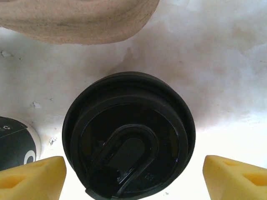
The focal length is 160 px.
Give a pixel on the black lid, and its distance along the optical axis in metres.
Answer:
(129, 135), 0.095 metres

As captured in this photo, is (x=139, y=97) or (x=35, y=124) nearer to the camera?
(x=139, y=97)

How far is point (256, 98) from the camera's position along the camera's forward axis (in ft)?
0.487

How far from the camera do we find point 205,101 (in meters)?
0.151

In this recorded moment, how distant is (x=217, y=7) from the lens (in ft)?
0.456

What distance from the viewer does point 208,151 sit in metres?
0.157

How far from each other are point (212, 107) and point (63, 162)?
131 mm

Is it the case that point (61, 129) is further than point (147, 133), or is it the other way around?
point (61, 129)

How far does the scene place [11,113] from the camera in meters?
0.158

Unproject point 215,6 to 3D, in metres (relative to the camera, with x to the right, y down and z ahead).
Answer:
(0.070, -0.081, 0.139)

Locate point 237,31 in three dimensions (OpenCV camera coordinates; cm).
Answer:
(9.1, -6.1, 14.1)

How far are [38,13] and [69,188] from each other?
0.161 metres

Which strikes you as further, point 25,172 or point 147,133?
point 147,133

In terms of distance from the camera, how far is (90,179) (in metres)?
0.097

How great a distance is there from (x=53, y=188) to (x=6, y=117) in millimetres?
116

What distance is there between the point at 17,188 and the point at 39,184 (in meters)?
0.011

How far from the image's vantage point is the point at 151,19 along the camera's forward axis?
14.2 cm

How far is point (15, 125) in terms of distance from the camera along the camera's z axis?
0.140 m
